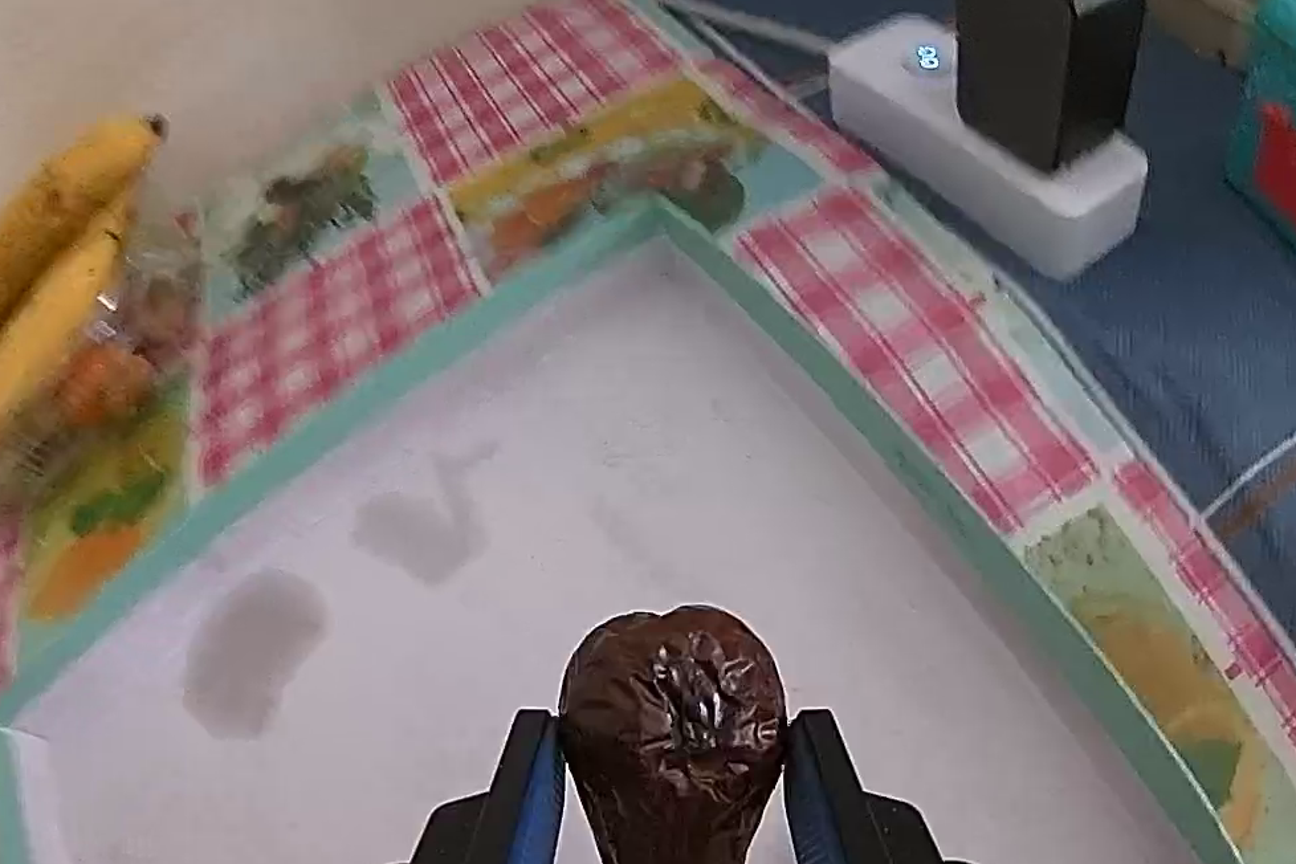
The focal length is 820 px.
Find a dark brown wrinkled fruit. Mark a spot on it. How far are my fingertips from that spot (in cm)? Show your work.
Where the fingertips would meet: pixel (672, 749), depth ≈ 12.9 cm
Dark brown wrinkled fruit: pixel (672, 705), depth ≈ 10.3 cm
Forward = object depth − fingertip depth = 10.3 − 12.9 = -2.6 cm
Right of the fingertips ≈ 0.0 cm
Down from the fingertips ≈ -1.3 cm
Straight-line distance = √(forward² + right² + down²) = √((-2.6)² + 0.0² + (-1.3)²) = 2.9 cm
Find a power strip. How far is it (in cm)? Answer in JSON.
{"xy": [893, 77], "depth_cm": 23.8}
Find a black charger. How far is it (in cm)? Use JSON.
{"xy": [1048, 12], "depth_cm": 15.7}
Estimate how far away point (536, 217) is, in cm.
27.8
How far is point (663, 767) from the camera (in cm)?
10.2
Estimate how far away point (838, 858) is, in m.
0.084
